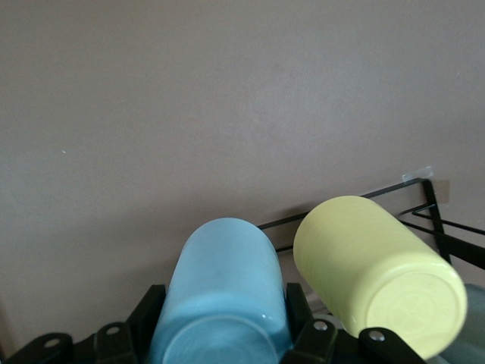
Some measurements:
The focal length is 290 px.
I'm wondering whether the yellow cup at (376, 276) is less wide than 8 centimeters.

yep

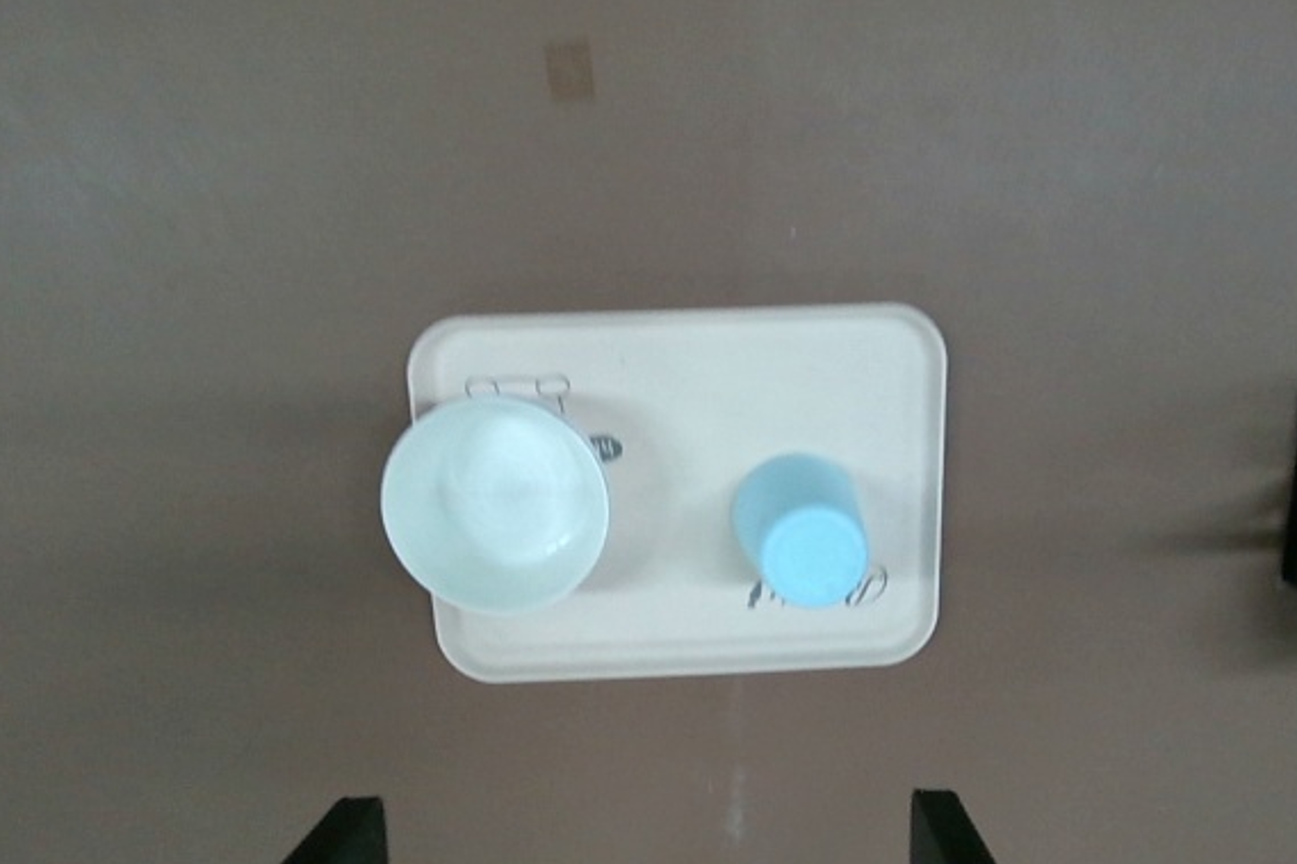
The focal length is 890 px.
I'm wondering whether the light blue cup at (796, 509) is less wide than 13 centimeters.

yep

